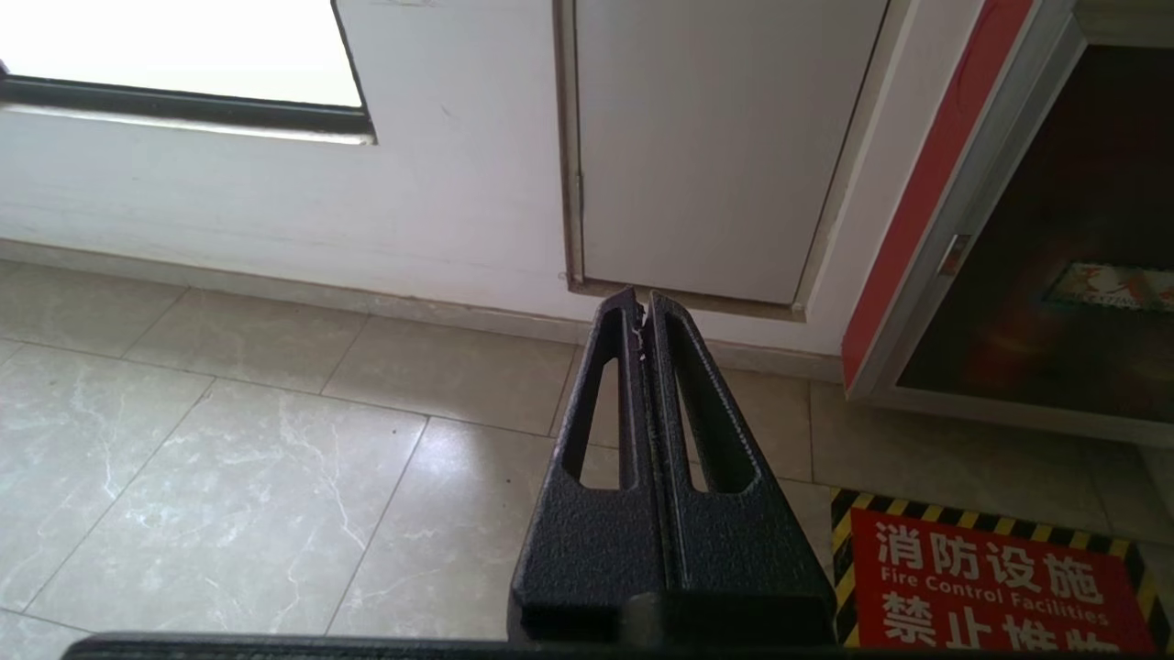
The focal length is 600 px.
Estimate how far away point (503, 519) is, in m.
1.242
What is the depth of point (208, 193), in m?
1.447
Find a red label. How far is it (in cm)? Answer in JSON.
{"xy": [964, 588], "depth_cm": 112.8}
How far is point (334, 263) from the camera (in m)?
1.539
